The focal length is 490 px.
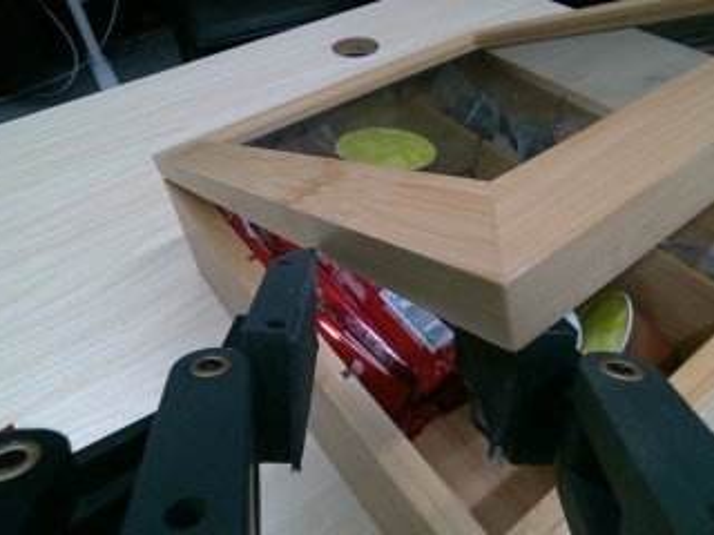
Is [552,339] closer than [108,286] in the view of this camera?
Yes

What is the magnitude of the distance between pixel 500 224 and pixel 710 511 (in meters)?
0.047

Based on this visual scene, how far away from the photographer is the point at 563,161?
9.4cm

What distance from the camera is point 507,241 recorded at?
3.00 inches

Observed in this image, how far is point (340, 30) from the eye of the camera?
21.26 inches

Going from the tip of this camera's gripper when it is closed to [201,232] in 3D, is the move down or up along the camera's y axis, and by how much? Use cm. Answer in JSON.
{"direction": "up", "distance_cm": 2.4}

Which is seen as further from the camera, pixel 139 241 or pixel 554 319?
pixel 139 241

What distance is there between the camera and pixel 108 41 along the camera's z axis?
6.542ft

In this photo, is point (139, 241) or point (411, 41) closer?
point (139, 241)

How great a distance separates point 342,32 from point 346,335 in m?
0.451

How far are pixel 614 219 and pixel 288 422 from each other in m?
0.062

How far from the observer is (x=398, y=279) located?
92 mm

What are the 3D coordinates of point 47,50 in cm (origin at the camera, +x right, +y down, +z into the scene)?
(-119.4, -84.1, 183.5)

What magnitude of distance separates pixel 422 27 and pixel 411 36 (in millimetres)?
28

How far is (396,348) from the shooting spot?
18.7 centimetres

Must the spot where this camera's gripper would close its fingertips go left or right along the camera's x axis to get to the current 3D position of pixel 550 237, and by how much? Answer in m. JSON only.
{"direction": "right", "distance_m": 0.022}

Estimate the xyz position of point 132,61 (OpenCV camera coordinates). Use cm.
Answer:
(-90.1, -82.9, 191.8)

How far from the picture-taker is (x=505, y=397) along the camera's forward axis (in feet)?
0.261

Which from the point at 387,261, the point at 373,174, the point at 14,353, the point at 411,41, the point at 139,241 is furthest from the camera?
the point at 411,41

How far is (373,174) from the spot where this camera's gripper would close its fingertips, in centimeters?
3.3

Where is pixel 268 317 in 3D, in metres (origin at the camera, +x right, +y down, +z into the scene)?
(-0.014, 0.008, 0.078)

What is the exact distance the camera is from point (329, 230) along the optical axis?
0.110 metres

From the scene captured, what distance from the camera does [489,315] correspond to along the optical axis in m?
0.074

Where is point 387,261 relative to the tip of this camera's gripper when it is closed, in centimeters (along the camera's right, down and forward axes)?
(-0.2, -0.9, -2.2)

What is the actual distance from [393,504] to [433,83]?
0.252 metres

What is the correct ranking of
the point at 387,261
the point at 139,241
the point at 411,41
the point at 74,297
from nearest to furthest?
the point at 387,261, the point at 74,297, the point at 139,241, the point at 411,41

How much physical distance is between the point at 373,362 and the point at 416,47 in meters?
0.421
